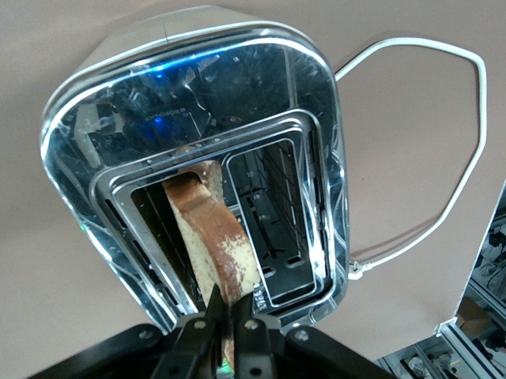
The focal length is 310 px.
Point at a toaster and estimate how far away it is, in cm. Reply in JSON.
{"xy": [188, 87], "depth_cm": 13.2}
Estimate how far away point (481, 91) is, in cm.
40.2
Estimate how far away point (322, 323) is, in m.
0.624
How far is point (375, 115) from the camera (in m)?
0.383
